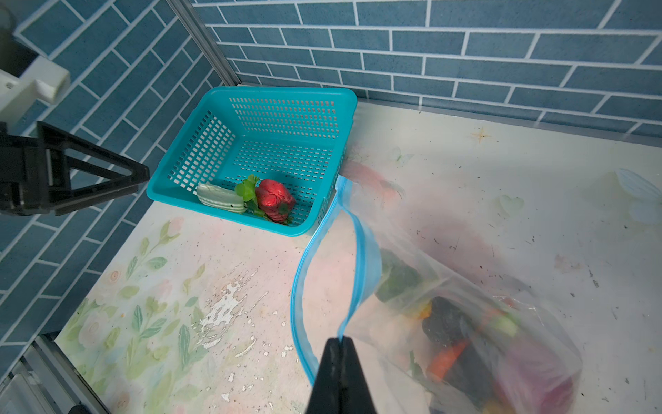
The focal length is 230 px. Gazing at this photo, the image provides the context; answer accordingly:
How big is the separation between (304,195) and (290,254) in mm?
114

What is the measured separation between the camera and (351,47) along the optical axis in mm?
470

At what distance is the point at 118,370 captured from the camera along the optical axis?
418mm

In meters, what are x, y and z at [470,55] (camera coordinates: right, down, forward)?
(0.224, -0.254, 0.391)

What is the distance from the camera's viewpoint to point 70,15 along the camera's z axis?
42.0cm

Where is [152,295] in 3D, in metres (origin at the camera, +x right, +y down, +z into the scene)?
(-0.366, 0.147, 0.463)

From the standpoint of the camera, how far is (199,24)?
58.2 centimetres

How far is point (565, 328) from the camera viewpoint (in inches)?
11.65

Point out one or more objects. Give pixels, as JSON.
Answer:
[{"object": "dark eggplant", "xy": [447, 323]}, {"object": "zipper", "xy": [361, 243]}, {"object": "zip-top bag", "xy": [465, 286]}, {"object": "orange carrot", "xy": [447, 354]}]

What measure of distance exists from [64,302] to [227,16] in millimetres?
704

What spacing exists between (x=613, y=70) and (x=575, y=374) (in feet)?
1.275

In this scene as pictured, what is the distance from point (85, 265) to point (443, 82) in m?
0.856

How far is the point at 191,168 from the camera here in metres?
0.493

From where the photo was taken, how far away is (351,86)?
0.551 metres

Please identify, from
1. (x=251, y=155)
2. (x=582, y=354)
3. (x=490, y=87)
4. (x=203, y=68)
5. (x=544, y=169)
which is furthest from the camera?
(x=203, y=68)

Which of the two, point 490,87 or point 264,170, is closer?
point 490,87

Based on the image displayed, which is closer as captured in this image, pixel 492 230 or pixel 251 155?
pixel 492 230

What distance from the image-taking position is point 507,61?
0.375 m
